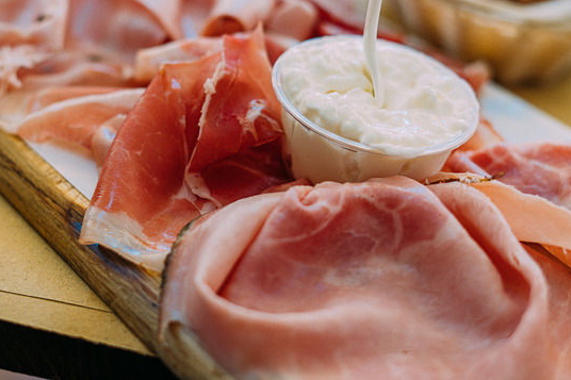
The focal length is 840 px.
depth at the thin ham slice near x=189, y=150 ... 0.320 metres
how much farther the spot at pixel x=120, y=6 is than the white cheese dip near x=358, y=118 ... 0.127 metres
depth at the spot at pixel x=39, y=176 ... 0.324 metres
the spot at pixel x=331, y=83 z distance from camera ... 0.298 metres
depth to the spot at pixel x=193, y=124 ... 0.323 metres
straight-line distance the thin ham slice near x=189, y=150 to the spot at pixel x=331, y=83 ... 0.062 metres
